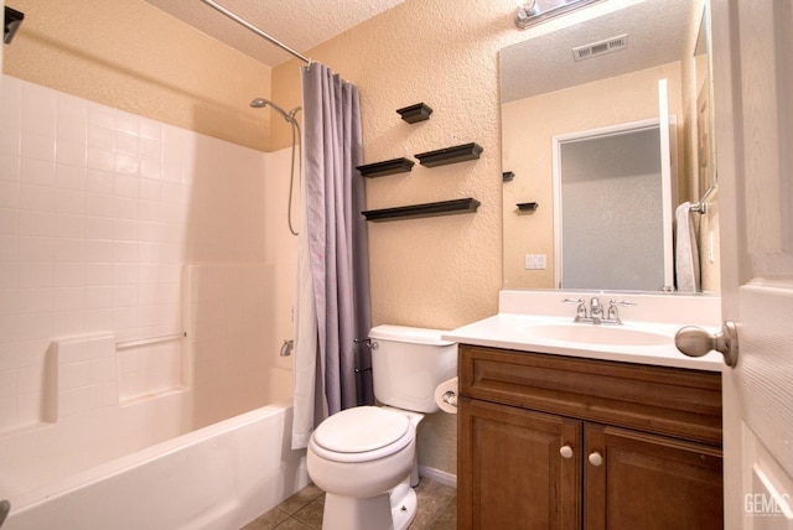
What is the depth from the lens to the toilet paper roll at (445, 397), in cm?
148.0
